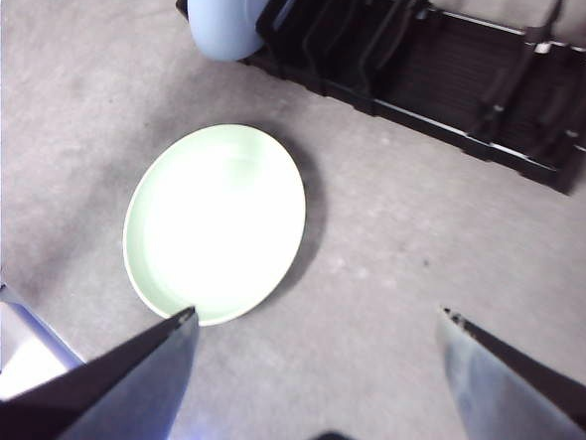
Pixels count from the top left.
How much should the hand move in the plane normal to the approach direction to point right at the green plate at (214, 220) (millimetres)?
Left 114mm, down 83mm
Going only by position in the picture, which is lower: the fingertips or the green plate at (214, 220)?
The fingertips
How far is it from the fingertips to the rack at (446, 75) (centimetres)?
33.9cm
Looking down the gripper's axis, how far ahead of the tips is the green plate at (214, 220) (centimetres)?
31.8cm
